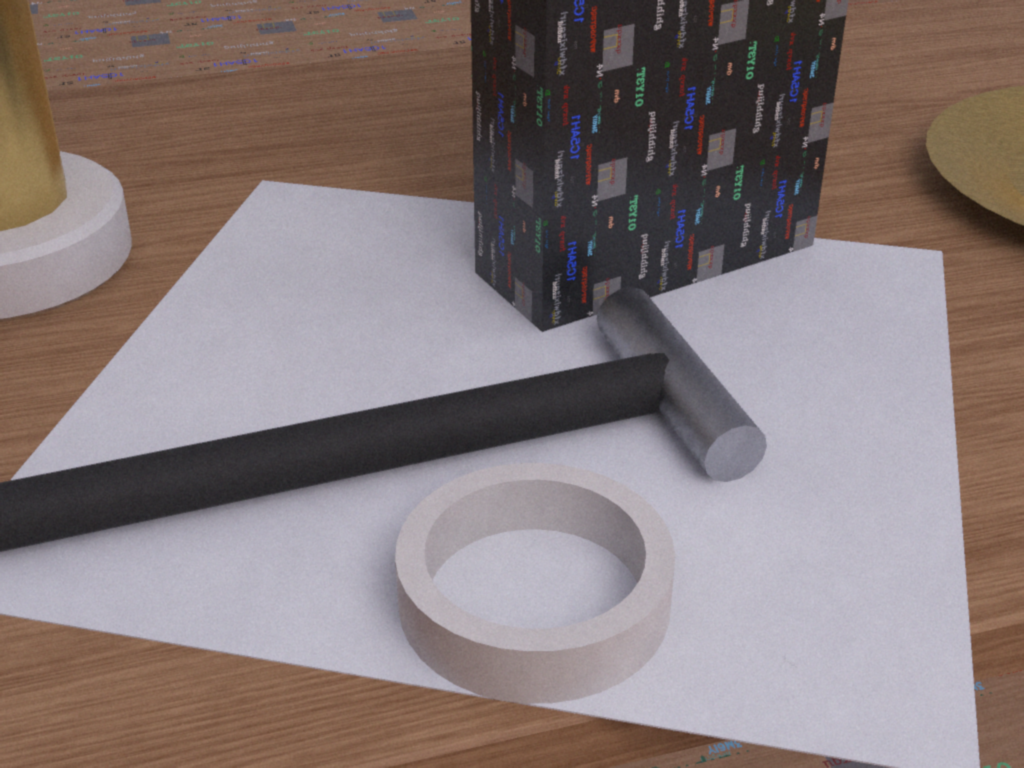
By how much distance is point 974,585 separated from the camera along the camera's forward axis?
1.595ft

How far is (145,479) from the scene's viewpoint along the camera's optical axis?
1.634ft

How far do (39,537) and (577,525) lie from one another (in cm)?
19.6

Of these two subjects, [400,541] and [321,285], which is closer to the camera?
[400,541]

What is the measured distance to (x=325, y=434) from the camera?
0.518 meters

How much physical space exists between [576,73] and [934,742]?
0.294m

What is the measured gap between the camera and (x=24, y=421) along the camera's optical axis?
0.567 meters

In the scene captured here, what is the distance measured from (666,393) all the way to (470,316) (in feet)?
0.403

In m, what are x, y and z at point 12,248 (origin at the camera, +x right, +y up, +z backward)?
(-0.228, 0.062, -0.618)

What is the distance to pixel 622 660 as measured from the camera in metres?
0.441

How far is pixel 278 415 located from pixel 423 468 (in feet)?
0.237

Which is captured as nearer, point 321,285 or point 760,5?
point 760,5

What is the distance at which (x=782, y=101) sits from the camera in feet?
2.057

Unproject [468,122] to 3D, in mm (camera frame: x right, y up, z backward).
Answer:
(-26, 158, -817)

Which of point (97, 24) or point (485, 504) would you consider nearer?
point (485, 504)

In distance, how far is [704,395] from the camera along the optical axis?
1.759 ft

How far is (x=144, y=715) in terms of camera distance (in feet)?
1.432
